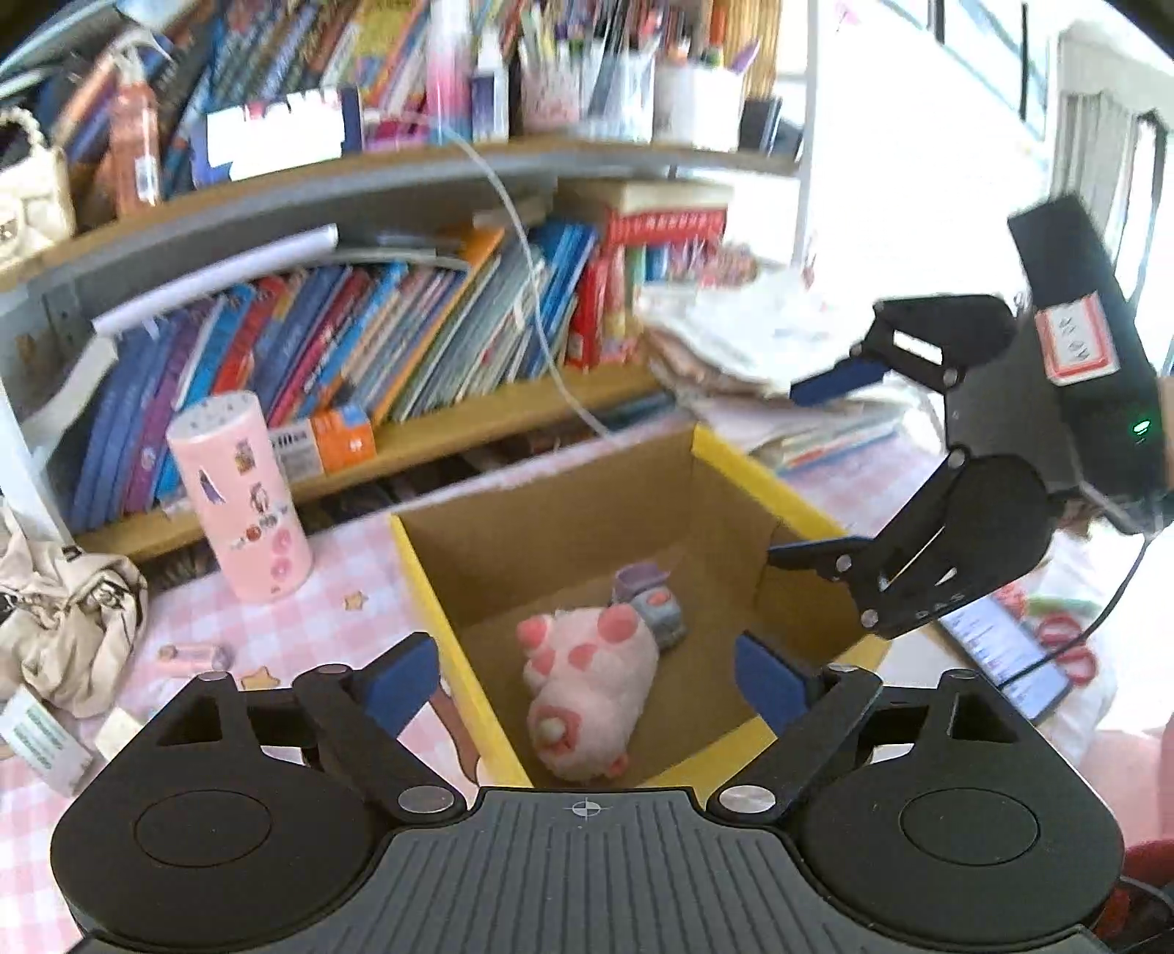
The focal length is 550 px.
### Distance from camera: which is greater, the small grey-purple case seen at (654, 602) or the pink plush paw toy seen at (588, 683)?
the small grey-purple case

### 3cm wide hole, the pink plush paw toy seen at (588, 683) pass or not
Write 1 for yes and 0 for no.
0

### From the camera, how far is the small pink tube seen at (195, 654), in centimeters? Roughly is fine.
34cm

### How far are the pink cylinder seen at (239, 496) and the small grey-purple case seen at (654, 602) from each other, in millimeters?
317mm

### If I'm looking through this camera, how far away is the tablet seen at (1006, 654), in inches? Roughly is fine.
14in

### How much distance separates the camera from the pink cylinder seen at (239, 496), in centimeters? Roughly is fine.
35cm

